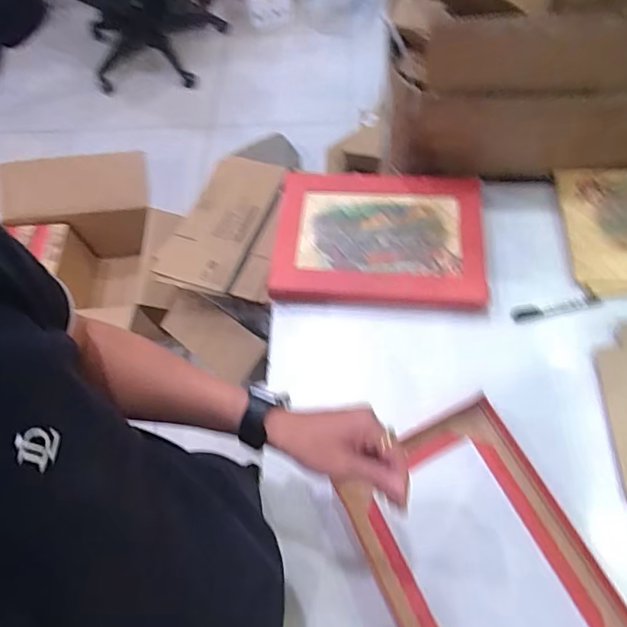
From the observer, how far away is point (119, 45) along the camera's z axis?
195.3 centimetres

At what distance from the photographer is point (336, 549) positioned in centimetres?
59.1

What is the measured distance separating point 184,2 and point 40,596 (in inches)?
89.84

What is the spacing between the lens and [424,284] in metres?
0.688

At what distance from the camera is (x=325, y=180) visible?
778 millimetres

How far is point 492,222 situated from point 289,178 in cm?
34.5

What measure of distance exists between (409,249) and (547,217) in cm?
22.5

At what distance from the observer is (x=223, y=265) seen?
1241mm

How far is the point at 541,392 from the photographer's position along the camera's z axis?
657 mm

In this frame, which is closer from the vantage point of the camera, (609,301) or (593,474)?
(593,474)

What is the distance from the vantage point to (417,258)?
0.705 m

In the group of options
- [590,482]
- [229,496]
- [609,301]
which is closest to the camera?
[229,496]

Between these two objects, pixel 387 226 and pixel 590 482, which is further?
pixel 387 226

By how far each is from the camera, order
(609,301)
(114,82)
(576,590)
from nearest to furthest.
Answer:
(576,590) < (609,301) < (114,82)

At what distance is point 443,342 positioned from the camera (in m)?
0.700

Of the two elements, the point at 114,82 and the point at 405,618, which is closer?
the point at 405,618

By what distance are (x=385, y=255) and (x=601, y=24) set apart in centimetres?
39.5

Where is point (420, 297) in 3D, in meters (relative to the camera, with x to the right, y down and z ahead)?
(0.157, -0.028, 0.691)

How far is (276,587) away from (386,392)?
342 mm

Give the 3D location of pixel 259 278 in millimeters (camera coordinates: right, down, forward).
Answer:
(-135, -93, 1188)

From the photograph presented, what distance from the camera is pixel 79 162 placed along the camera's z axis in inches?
57.17

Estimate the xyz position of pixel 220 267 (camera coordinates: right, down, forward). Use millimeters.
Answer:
(-243, -128, 1240)

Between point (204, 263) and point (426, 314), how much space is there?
2.387 ft
